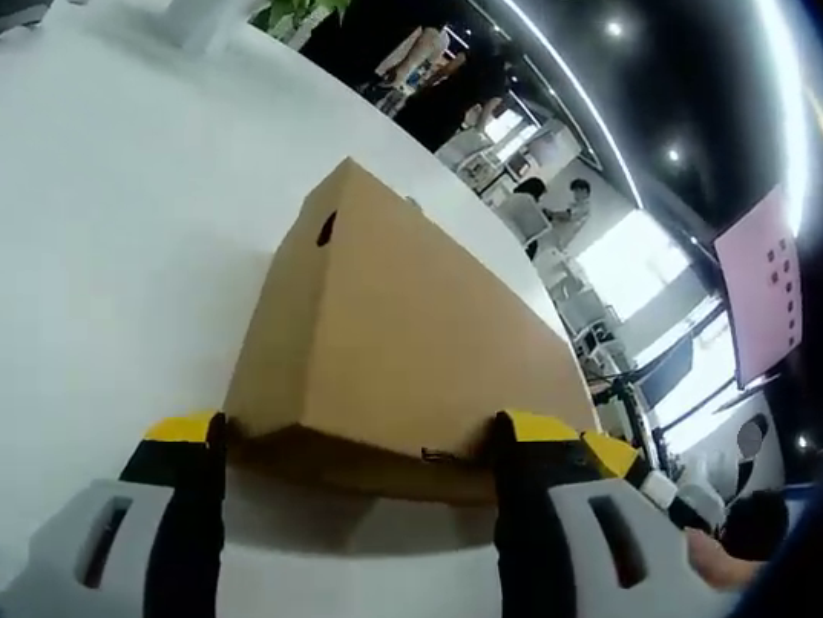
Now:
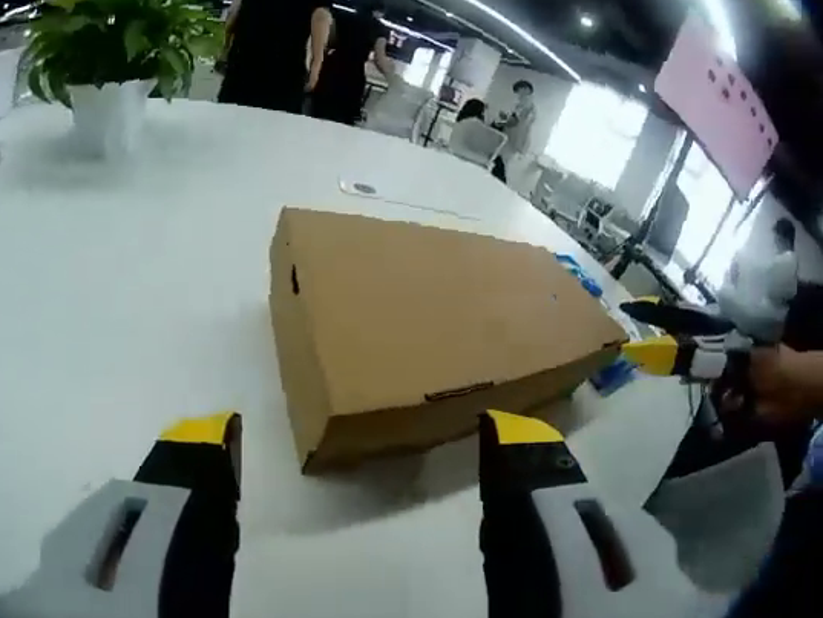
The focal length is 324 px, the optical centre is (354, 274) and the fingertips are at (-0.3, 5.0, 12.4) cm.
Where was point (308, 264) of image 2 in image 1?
[349, 222]
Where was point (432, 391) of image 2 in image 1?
[424, 446]
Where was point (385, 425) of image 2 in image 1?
[350, 459]
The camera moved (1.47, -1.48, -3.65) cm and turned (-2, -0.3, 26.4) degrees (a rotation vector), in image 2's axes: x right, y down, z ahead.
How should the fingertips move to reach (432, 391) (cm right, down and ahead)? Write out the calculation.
Same point in image 1: (424, 446)
Lens distortion: too large to triangulate
Depth by eye ≈ 13.3 cm
Right of the camera ≈ 3.4 cm
Down from the camera ≈ 5.1 cm
Offset = (right, down, depth) − fingertips = (3.4, 5.1, 13.3) − (-0.3, 5.0, 12.4) = (3.7, 0.1, 0.9) cm
Would the fingertips close on that exact spot? maybe
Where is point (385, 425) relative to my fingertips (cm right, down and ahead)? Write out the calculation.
Same point in image 1: (350, 459)
Lens distortion: too large to triangulate
Depth by eye ≈ 13.5 cm
Right of the camera ≈ 1.4 cm
Down from the camera ≈ 6.8 cm
Offset = (right, down, depth) − fingertips = (1.4, 6.8, 13.5) − (-0.3, 5.0, 12.4) = (1.7, 1.8, 1.1) cm
Would the fingertips close on that exact spot? maybe
